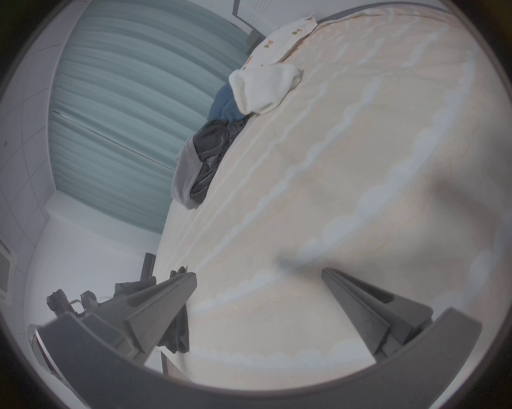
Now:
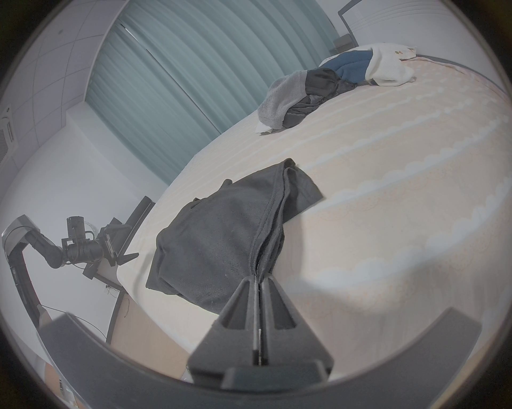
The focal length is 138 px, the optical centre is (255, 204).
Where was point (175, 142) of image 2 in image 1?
[149, 197]
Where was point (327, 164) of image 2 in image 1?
[202, 273]
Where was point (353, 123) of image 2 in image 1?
[220, 213]
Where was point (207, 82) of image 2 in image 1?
[151, 136]
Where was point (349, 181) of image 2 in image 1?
[205, 295]
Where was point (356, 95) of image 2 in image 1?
[239, 145]
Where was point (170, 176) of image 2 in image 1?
[157, 225]
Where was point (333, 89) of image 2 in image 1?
[225, 139]
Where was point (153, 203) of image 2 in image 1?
[154, 256]
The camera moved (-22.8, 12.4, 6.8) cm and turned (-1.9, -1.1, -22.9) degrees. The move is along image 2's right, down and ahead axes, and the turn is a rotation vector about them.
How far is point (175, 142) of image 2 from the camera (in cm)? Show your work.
In image 1: (149, 197)
Lens distortion: too large to triangulate
Estimated depth ≈ 174.5 cm
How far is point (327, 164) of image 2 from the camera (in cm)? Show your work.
In image 1: (202, 273)
Lens distortion: too large to triangulate
Estimated depth ≈ 16.6 cm
